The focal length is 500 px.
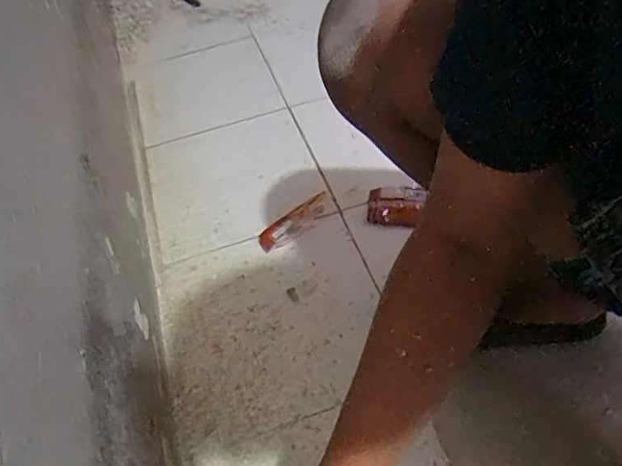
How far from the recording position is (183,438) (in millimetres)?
619

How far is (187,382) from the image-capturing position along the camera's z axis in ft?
2.198

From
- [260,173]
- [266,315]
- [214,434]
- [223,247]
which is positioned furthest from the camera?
[260,173]

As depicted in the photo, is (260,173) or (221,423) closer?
(221,423)

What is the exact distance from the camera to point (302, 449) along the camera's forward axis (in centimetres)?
60.6

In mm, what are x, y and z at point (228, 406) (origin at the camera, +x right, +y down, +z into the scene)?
(-107, 224, 647)

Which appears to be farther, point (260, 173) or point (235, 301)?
point (260, 173)

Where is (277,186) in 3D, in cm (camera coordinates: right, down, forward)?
(-6.0, -8.1, 87.7)

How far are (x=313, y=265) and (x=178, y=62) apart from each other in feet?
2.527

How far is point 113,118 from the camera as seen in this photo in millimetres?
799

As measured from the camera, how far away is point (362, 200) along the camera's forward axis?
863 mm

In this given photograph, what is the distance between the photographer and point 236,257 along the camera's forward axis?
809mm

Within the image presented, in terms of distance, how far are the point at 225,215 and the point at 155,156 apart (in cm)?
23.7

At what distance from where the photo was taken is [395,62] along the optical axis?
39.9 centimetres

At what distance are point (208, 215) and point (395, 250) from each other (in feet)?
1.105

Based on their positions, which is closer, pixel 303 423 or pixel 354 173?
pixel 303 423

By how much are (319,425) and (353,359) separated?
98 millimetres

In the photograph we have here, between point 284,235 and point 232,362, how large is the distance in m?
0.224

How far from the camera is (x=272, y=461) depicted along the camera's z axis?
0.598 m

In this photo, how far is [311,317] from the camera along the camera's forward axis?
2.358 feet

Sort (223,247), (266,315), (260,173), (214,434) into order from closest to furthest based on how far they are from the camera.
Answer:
(214,434) < (266,315) < (223,247) < (260,173)

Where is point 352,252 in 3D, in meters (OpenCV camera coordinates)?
(0.065, 0.031, 0.788)
